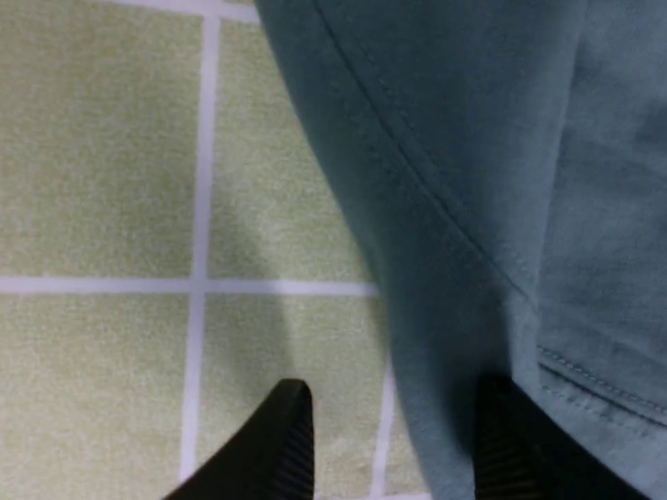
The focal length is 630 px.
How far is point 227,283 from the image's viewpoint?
0.115 m

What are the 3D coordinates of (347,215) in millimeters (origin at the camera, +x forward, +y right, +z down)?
(117, 3, -6)

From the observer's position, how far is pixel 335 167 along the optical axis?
0.371ft

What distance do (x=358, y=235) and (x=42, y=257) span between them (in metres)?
0.053

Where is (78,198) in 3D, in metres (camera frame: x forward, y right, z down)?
(0.106, -0.041, -0.008)

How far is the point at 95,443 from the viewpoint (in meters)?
0.116

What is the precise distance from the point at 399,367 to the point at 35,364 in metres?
0.065

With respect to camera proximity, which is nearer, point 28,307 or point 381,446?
point 28,307

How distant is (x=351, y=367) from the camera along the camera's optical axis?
0.415 ft

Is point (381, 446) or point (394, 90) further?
point (381, 446)

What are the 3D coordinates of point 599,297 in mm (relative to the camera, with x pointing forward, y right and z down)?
(129, 56, 10)

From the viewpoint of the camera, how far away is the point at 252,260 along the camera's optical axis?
116 mm

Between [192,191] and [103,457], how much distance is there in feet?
0.168

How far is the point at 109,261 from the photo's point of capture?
0.109 m

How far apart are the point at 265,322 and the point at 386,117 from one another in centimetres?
4.4

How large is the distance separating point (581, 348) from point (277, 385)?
0.214ft

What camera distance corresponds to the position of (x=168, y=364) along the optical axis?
0.382 ft

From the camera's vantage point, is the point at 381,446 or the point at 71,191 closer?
the point at 71,191

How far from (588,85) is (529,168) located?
2.0 cm

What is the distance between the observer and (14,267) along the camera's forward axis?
10.5 centimetres

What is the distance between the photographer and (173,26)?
103 mm
